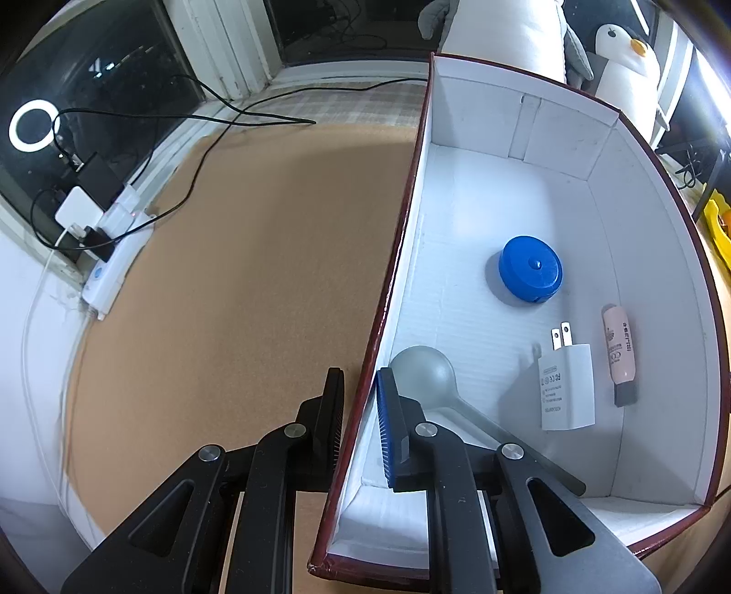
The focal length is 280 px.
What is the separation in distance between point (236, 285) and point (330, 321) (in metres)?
0.084

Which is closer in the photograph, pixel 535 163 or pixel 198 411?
pixel 198 411

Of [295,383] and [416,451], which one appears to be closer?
[416,451]

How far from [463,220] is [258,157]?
23.4 cm

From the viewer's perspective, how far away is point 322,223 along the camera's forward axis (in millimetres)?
219

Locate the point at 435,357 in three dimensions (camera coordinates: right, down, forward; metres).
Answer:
(0.043, 0.031, 0.156)

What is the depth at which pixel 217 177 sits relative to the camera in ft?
0.892

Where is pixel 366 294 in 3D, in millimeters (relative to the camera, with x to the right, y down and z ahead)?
(4, -6, 188)

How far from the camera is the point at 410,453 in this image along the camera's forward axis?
0.236 feet

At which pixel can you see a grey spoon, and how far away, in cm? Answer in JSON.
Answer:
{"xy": [422, 374], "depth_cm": 15.3}

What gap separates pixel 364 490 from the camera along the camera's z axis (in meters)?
0.135

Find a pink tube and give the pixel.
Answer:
[618,357]

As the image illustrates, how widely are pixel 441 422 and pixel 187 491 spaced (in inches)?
5.26

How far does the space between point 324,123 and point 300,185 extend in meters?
0.123

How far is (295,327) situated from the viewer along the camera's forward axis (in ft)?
0.605

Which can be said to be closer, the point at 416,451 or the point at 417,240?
the point at 416,451

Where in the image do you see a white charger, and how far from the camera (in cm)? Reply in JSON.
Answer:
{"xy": [567, 389], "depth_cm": 11.7}

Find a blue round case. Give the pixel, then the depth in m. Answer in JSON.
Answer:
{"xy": [530, 270], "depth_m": 0.163}

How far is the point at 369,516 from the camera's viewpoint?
12.7 cm

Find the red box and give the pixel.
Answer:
[392, 283]

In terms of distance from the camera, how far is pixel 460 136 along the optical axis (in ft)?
0.748

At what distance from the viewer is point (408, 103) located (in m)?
0.295
